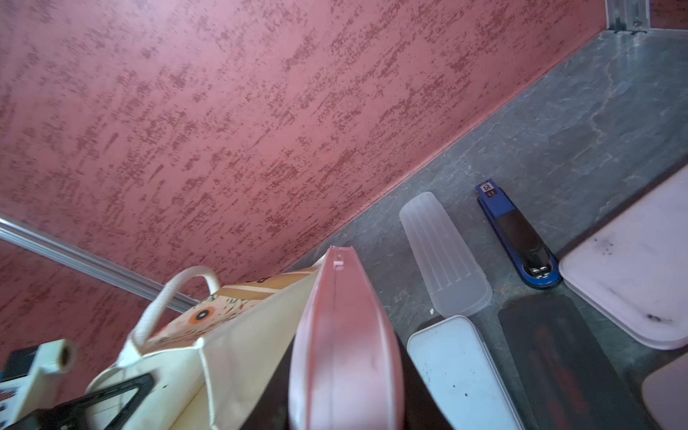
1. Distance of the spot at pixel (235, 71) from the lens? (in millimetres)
420 mm
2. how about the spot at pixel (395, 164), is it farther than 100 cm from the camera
No
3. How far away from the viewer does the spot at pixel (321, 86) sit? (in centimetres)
44.7 cm
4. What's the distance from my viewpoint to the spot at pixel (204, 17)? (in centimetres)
37.5 cm
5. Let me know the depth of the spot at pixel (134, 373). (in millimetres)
281 mm
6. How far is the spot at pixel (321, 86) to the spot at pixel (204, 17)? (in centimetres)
20.2 cm
